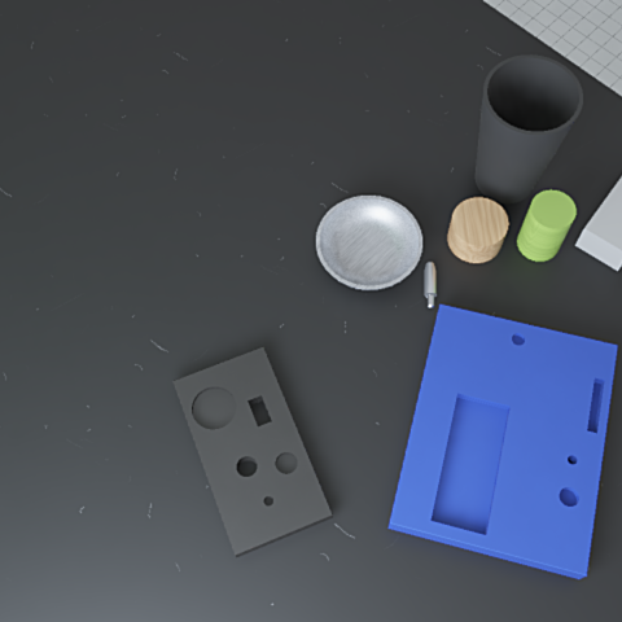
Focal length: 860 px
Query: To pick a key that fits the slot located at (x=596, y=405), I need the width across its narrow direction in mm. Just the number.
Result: 7
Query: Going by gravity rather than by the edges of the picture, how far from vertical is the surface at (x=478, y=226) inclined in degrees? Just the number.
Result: 90
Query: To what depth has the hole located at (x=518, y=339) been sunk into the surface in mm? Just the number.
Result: 5
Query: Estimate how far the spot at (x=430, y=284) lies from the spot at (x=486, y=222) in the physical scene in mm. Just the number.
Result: 67
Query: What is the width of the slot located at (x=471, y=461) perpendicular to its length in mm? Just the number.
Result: 40
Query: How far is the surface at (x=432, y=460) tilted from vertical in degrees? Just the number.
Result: 90
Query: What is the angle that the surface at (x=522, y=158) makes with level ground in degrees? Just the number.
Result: 84
